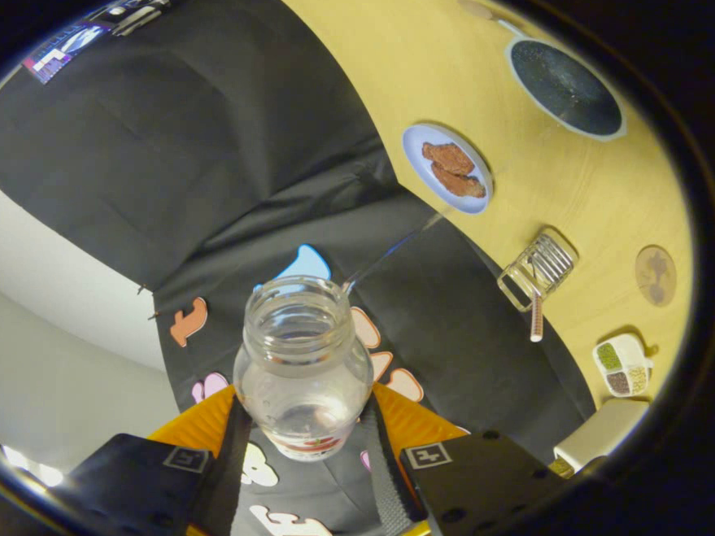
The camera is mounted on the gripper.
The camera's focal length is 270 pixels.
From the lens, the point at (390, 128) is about 0.49 m away.
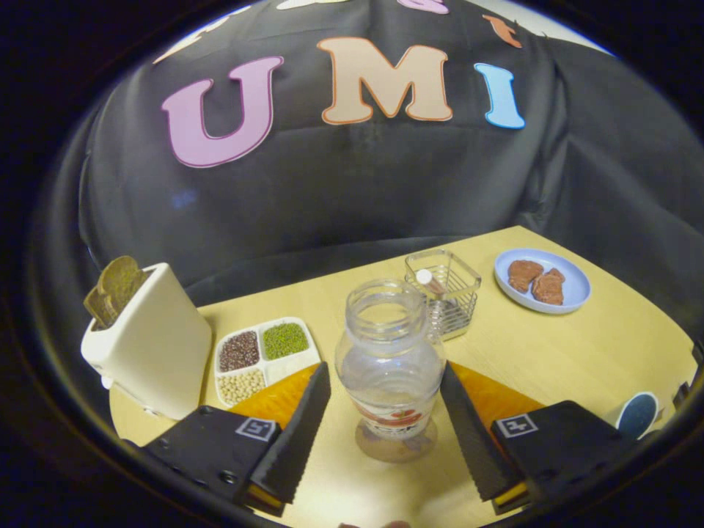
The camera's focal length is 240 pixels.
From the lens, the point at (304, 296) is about 0.40 m away.
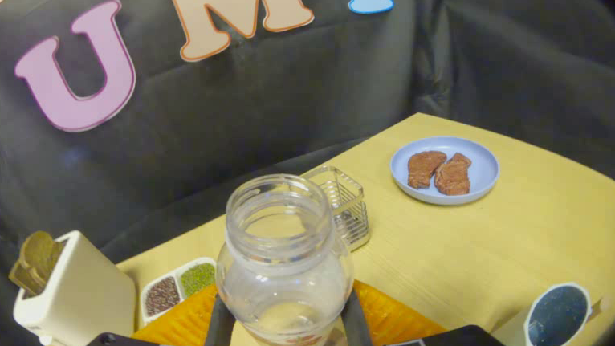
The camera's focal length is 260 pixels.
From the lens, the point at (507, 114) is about 0.72 m away.
